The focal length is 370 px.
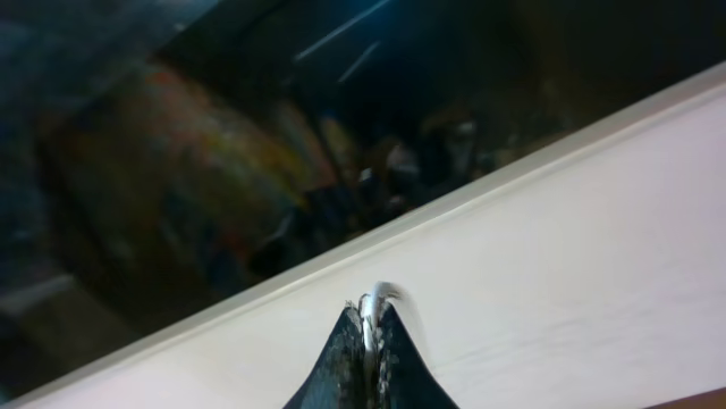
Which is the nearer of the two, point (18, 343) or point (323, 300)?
point (323, 300)

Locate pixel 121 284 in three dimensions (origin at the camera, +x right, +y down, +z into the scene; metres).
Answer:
(-0.679, 0.233, 1.042)

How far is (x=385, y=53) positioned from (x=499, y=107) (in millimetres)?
232

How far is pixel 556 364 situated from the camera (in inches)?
20.59

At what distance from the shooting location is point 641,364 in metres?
0.500

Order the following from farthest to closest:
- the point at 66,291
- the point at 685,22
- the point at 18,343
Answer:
1. the point at 66,291
2. the point at 18,343
3. the point at 685,22

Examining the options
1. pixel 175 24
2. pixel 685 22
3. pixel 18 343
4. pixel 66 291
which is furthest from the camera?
pixel 66 291

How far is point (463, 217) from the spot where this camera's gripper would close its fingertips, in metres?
0.452

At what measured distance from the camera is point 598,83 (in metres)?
0.567

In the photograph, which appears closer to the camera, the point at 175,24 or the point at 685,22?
the point at 685,22

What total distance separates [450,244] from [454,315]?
0.350ft

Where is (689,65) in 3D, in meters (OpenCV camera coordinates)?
(0.464, -0.193, 0.513)

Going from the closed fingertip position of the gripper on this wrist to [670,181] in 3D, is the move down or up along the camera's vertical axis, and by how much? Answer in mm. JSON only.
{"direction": "up", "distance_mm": 62}

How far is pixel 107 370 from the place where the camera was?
2.343 ft

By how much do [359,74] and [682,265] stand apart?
0.587m

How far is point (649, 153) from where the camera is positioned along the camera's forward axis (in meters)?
0.465

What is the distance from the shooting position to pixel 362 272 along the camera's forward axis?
0.562 m

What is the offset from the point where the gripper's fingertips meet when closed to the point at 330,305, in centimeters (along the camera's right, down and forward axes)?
(-4.5, 12.6, 48.6)

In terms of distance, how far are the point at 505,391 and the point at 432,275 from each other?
8.10 inches

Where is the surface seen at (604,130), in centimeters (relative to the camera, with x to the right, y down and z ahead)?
(32.7, -9.7, 48.9)

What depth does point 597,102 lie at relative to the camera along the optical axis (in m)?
0.568

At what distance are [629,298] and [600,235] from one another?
0.307 ft

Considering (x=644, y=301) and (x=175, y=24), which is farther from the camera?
(x=175, y=24)

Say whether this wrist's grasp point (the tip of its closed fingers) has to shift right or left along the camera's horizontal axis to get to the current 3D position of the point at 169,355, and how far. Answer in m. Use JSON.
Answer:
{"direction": "left", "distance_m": 0.345}

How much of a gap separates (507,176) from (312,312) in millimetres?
362

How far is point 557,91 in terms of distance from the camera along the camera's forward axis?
0.592 meters

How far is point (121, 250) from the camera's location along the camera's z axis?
1033mm
